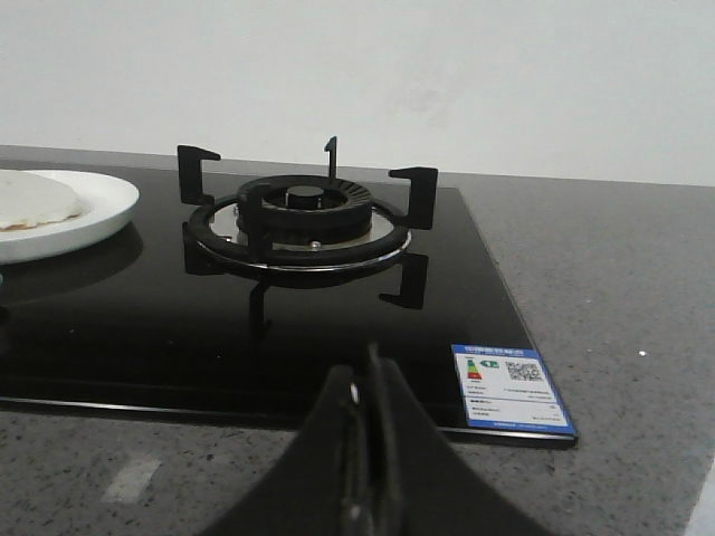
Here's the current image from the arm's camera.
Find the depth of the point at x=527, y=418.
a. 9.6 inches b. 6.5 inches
a
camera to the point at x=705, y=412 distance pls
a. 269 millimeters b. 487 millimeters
a
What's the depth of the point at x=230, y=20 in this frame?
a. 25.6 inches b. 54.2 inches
a
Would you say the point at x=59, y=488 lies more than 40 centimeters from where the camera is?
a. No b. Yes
a
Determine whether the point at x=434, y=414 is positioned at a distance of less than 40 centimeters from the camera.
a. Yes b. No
a
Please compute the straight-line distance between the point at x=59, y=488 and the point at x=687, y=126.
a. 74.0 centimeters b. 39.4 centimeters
a
